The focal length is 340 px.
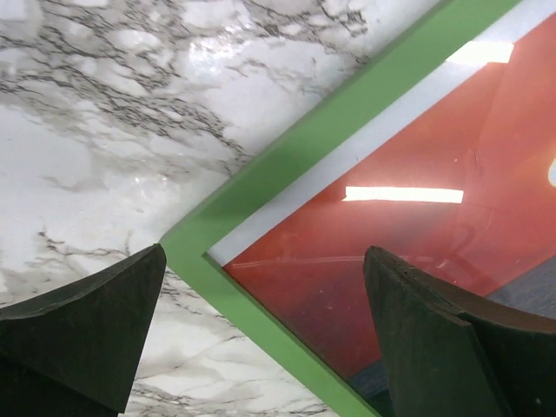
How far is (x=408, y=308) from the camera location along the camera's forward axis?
9.9cm

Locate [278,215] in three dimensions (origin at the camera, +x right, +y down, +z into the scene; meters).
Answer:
(-0.001, 0.001, 0.209)

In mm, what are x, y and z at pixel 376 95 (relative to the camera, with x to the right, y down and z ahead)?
(49, -59, 172)

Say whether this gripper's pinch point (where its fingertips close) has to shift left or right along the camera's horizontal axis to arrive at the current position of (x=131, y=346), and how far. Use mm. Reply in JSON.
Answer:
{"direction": "left", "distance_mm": 44}

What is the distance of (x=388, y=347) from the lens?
0.386ft

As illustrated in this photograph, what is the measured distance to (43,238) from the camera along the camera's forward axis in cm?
21.3

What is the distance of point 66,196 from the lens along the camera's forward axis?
0.203 meters

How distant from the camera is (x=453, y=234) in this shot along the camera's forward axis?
21.4 cm

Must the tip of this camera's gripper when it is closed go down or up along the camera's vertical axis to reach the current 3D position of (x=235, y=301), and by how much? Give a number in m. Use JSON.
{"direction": "down", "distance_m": 0.039}

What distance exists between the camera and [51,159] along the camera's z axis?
0.193m

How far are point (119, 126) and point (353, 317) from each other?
0.194 m

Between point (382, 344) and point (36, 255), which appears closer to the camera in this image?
point (382, 344)

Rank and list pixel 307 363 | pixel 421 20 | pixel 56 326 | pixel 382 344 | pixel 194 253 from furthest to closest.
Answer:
pixel 307 363 → pixel 194 253 → pixel 421 20 → pixel 382 344 → pixel 56 326

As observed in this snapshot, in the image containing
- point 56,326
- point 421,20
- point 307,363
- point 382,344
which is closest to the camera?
point 56,326

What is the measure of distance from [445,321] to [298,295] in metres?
0.161

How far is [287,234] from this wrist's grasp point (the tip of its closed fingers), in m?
0.066

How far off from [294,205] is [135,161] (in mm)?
96

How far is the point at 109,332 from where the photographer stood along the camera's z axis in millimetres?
100

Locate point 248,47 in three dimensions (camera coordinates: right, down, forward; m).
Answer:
(-0.016, -0.084, 0.172)

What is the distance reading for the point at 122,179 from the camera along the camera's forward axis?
0.652ft

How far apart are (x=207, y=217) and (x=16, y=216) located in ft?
0.397

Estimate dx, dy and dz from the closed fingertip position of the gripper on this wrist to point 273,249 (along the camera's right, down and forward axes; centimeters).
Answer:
(0.2, 0.5, 6.9)

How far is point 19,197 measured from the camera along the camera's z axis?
20.2cm

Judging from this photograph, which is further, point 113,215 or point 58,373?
point 113,215

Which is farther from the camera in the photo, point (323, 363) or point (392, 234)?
point (323, 363)

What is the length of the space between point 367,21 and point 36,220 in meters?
0.222

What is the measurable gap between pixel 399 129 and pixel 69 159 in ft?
0.618
